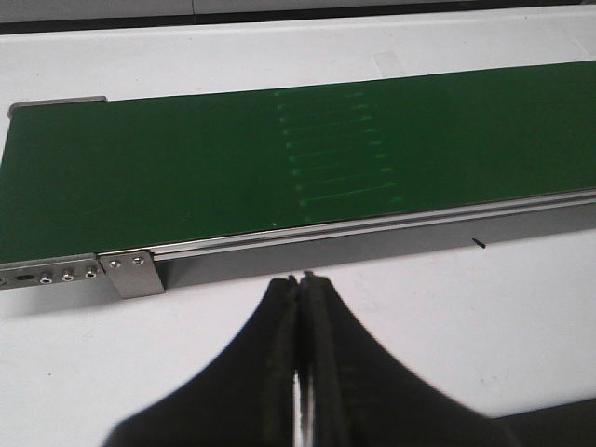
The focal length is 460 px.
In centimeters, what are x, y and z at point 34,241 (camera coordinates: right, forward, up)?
(-18.1, 31.6, -2.7)

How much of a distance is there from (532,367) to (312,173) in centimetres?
22.7

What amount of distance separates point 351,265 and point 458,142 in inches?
5.48

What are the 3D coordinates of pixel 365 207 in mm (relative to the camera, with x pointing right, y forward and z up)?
(51, 348, -3)

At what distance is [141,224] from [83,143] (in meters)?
0.095

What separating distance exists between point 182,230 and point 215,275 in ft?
0.232

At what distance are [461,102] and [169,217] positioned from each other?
27.7 cm

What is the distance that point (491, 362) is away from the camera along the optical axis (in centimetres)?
35.6

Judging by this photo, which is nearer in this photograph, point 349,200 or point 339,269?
point 349,200

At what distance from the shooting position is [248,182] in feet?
1.167

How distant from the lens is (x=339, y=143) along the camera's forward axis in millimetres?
383

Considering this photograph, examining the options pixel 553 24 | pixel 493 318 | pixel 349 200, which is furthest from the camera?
pixel 553 24

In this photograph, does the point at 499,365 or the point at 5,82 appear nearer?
the point at 499,365

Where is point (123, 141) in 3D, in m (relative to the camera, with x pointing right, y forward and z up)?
(-0.142, 0.373, 0.050)

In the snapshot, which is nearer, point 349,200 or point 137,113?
point 349,200

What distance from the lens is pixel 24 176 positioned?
0.347m

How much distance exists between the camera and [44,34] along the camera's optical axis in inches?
21.32

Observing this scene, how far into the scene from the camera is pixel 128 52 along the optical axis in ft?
1.751

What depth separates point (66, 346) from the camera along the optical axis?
34.4cm

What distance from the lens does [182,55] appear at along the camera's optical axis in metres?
0.537

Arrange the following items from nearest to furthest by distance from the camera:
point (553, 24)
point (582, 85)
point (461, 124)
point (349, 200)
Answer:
point (349, 200) < point (461, 124) < point (582, 85) < point (553, 24)

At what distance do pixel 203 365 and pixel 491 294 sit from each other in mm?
242

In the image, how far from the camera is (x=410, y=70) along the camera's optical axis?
54.7 cm
